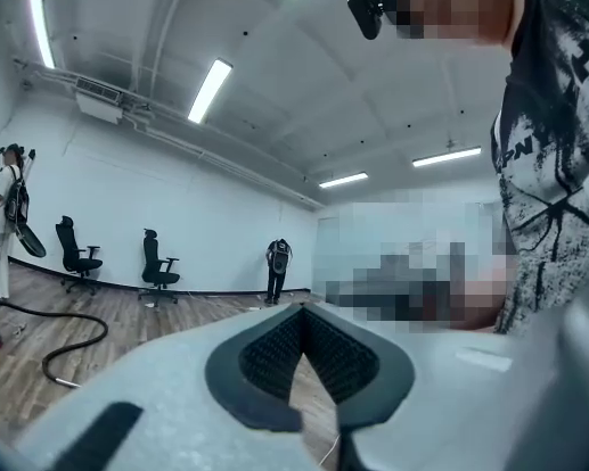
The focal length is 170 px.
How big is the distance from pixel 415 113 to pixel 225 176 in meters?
4.216

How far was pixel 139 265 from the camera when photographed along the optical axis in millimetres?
2566

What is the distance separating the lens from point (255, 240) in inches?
169.91

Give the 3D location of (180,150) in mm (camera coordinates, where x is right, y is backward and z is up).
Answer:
(-2414, -3007, 1741)

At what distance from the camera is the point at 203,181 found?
3.395m

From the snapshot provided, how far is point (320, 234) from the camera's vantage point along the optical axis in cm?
549.6

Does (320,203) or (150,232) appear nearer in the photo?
(150,232)

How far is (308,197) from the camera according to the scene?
479.6 centimetres

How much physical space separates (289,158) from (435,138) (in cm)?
365.9

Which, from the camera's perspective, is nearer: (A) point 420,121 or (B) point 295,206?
(A) point 420,121

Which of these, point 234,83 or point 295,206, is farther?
point 295,206

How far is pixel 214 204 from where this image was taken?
3.592m

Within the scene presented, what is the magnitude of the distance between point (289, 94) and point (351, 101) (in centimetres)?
111.0

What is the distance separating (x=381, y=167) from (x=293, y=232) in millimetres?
3143

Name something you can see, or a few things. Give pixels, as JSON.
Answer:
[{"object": "hose", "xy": [70, 347]}]

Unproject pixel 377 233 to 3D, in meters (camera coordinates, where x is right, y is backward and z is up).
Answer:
(2.113, -4.142, 0.022)

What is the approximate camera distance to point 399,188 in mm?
3871

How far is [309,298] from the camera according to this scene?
15.035 ft
